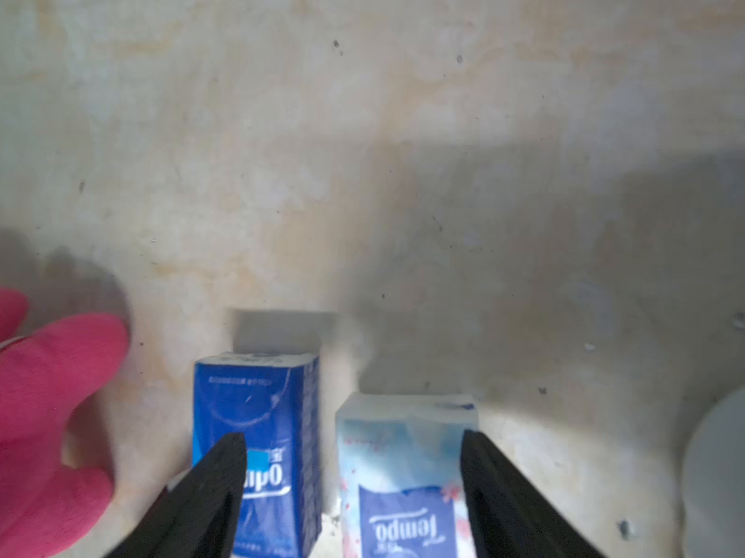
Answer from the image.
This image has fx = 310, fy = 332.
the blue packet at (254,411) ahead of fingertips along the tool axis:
26 mm
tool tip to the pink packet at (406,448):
26 mm
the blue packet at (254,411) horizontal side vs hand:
left
